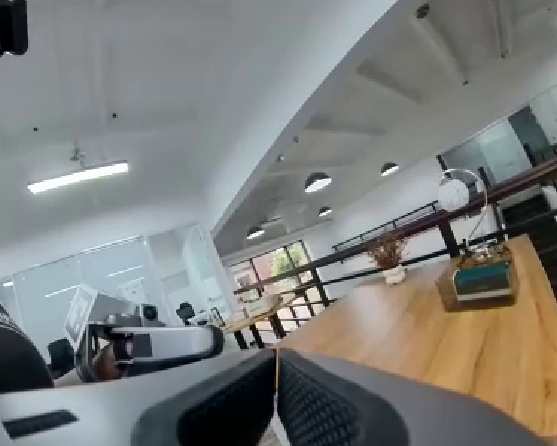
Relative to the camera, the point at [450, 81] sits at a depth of 398 cm.
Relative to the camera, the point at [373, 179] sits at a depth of 672 cm.
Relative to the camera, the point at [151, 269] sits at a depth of 318 cm.
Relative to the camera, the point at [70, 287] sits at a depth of 242 cm.
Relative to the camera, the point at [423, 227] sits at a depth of 123 cm.
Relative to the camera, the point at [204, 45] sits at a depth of 229 cm.
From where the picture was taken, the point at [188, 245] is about 375 cm away.
